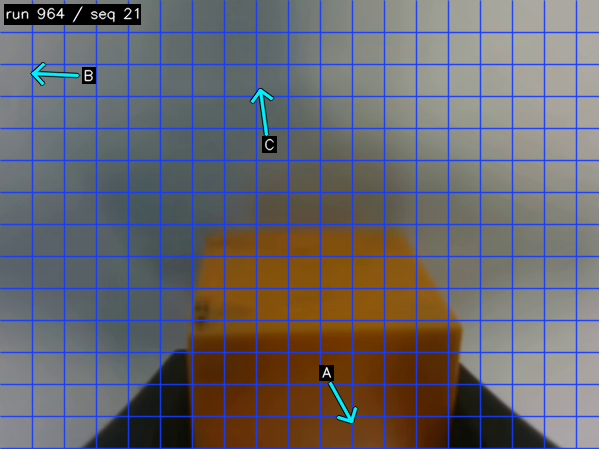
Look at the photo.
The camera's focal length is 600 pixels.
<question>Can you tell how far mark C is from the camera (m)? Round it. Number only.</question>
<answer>0.13</answer>
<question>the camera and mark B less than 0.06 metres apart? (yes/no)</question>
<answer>no</answer>
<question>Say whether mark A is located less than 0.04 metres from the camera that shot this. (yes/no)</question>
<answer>no</answer>
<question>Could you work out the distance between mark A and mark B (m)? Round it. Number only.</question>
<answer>0.09</answer>
